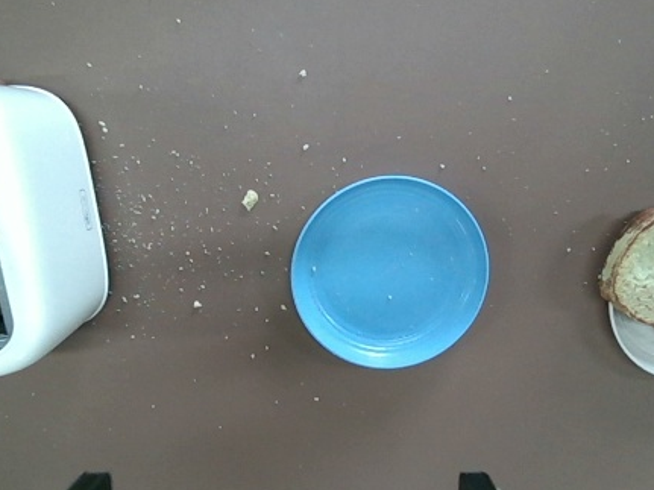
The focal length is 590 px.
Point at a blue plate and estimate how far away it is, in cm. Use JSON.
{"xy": [389, 275], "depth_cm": 60.1}
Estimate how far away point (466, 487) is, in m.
0.137
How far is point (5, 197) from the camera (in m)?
0.418
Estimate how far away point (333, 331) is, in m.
0.605
